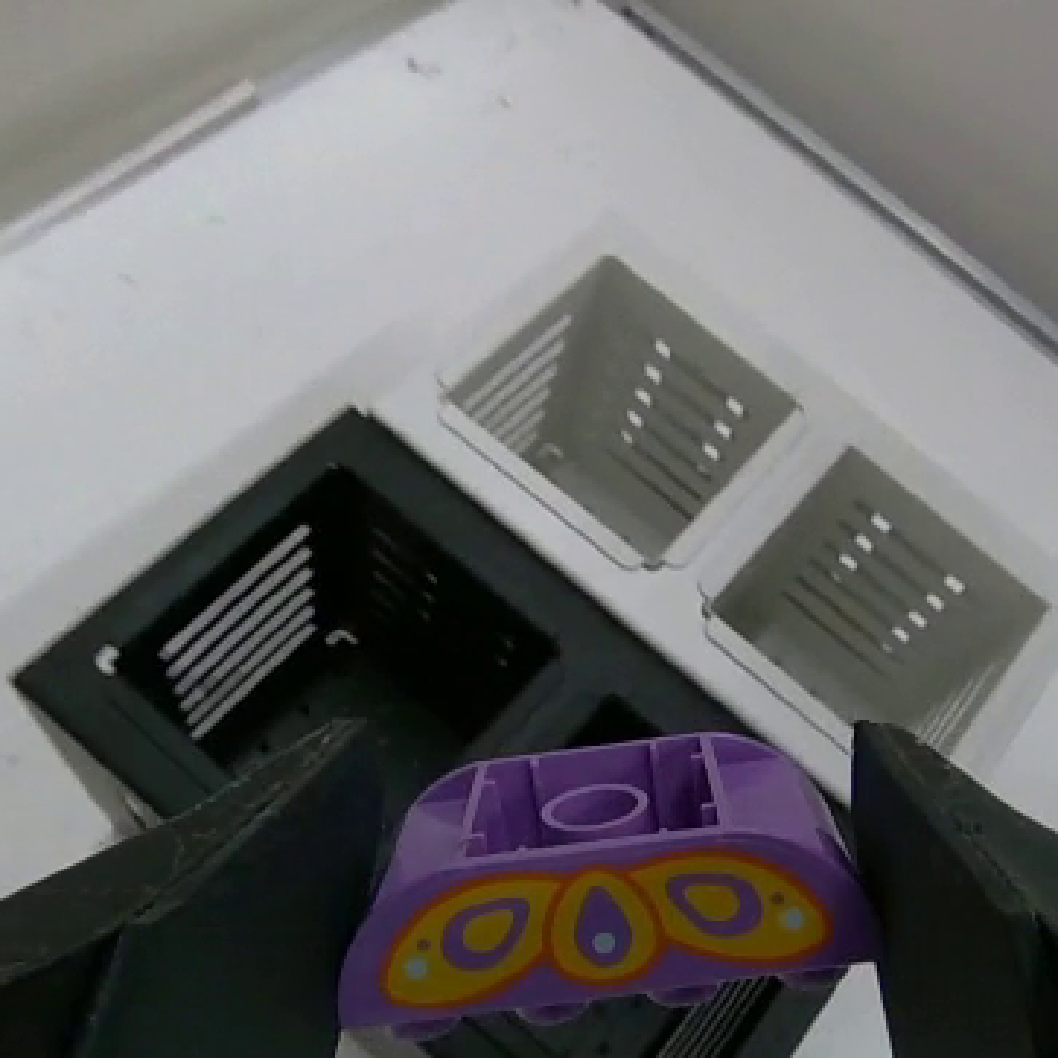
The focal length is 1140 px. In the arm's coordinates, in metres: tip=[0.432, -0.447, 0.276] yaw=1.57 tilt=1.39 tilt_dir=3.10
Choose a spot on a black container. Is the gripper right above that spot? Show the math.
Black container: at (351, 590)
Spot straight below the gripper: (610, 746)
Offset right in the image: about -0.047 m
Offset up in the image: about 0.119 m
Image right, in the arm's axes = (cos(yaw), sin(yaw)) = (cos(1.57), sin(1.57)) = (0.001, 1.000)
Image up, in the arm's axes = (-sin(yaw), cos(yaw)) = (-1.000, 0.001)
Move = offset right * image right + offset up * image up = -0.047 * (0.001, 1.000) + 0.119 * (-1.000, 0.001) = (-0.119, -0.047) m
Target = tip + move = (0.432, -0.447) + (-0.119, -0.047) = (0.313, -0.494) m
Distance to move = sqrt((-0.119)^2 + (-0.047)^2) = 0.128 m
Lined up (within 0.02 m)? 0.128 >= 0.02, so no
